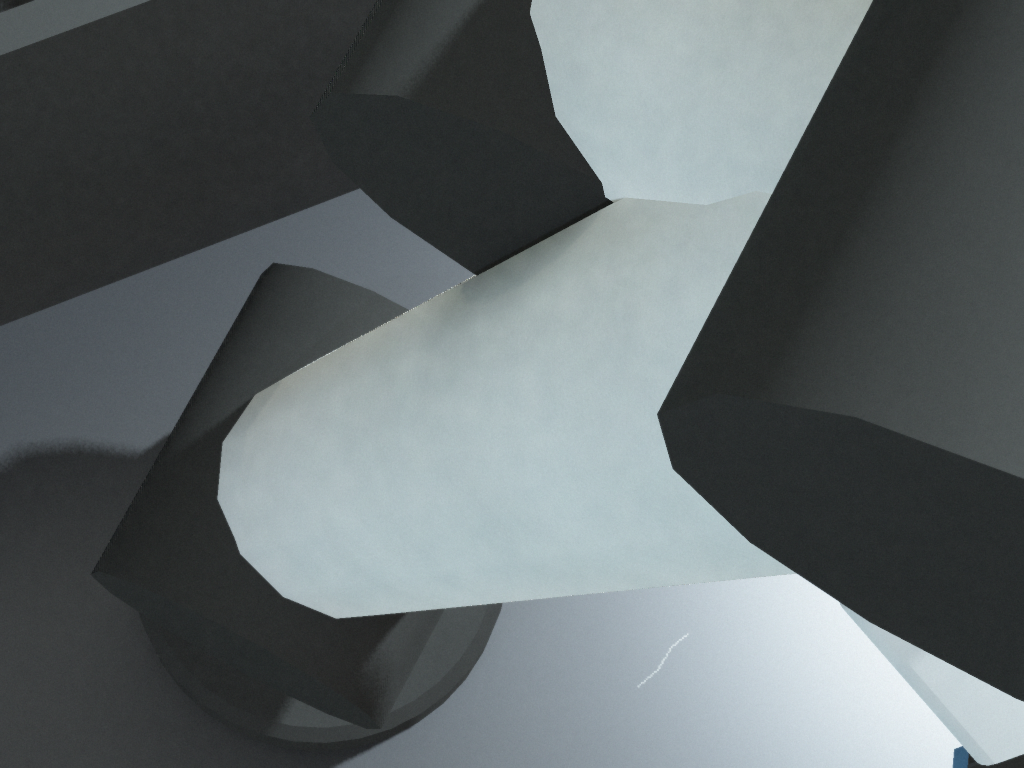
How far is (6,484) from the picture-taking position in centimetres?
83.3

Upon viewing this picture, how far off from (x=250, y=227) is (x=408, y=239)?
0.050 meters

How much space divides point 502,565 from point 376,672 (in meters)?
0.210

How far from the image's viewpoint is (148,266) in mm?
848

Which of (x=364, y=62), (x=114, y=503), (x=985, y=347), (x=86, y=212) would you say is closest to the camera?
(x=985, y=347)

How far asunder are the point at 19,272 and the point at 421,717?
6.98 inches

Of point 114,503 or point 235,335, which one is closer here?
point 235,335

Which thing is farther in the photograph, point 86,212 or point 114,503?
point 114,503

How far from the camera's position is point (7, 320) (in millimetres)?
841

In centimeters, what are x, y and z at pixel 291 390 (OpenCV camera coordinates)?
(-5.1, 0.1, 62.4)

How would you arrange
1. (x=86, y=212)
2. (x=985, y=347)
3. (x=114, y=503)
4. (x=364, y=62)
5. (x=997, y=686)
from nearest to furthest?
(x=985, y=347) → (x=997, y=686) → (x=364, y=62) → (x=86, y=212) → (x=114, y=503)

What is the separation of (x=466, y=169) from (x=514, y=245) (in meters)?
0.029

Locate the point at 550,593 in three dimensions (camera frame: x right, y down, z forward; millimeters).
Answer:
(7, 38, 495)

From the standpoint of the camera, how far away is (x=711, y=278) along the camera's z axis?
342 millimetres

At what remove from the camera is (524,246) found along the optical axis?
468 millimetres

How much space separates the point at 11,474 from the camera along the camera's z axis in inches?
32.84

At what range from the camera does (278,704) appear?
78.9 centimetres

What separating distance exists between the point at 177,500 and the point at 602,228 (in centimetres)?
29.7

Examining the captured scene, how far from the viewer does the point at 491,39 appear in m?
0.426

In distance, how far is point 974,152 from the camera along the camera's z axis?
255 mm

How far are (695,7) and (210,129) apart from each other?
1.325 ft

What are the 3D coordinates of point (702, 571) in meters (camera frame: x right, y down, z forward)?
(0.029, 0.028, 0.413)

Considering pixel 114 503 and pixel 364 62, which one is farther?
pixel 114 503
